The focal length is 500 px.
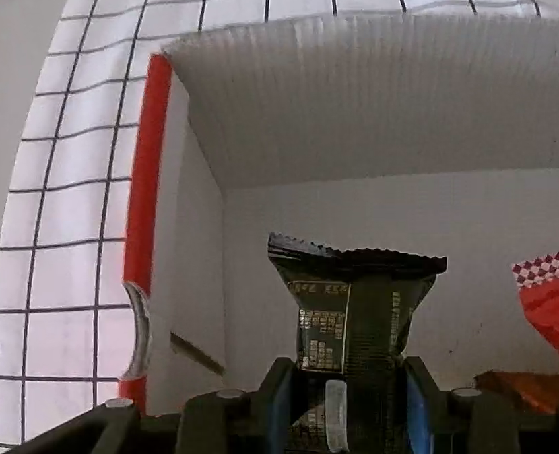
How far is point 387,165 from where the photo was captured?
0.247 meters

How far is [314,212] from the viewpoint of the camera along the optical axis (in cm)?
25.3

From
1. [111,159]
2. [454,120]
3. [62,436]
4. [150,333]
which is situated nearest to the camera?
[62,436]

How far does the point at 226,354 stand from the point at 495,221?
0.486 ft

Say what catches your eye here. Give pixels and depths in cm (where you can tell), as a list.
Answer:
- black snack packet (353,313): 12.4 cm
- brown wrapper (529,387)

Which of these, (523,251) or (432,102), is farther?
(523,251)

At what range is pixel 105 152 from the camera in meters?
0.288

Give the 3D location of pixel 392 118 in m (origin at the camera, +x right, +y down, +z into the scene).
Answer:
(0.049, -0.048, 0.214)

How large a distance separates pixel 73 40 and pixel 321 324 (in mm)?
313

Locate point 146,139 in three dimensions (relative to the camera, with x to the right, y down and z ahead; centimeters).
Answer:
(-4.5, -2.9, 16.3)

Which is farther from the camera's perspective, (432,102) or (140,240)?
(432,102)

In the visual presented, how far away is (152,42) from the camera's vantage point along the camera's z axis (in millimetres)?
322

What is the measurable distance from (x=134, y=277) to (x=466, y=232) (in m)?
0.166

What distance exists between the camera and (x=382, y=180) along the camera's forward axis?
0.837 ft

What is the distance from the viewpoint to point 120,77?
312mm

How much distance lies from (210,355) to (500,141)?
167 millimetres

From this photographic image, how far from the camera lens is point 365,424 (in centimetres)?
11.9

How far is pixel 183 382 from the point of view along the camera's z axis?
0.167 meters
